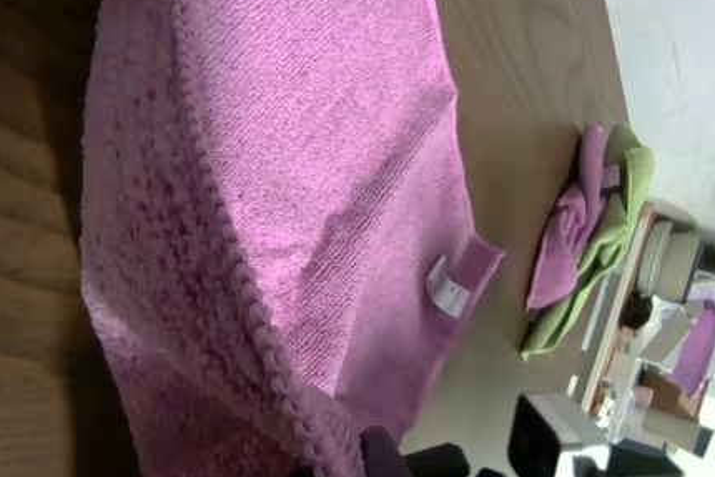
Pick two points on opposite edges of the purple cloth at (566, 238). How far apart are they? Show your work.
Physical span ≈ 18.5 cm
Endpoints: (541, 308), (604, 134)
Span in the image = √((604 − 541)² + (308 − 134)²) = 185 px
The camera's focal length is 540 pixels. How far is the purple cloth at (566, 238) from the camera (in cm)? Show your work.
Depth = focal length × physical span / span in the image = 540 × 18.5 / 185 = 54.0 cm
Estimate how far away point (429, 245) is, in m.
0.32
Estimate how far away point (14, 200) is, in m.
0.13
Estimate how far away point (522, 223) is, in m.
0.48
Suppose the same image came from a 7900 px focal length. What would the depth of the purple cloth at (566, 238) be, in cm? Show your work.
Depth = focal length × physical span / span in the image = 7900 × 18.5 / 185 = 790.0 cm
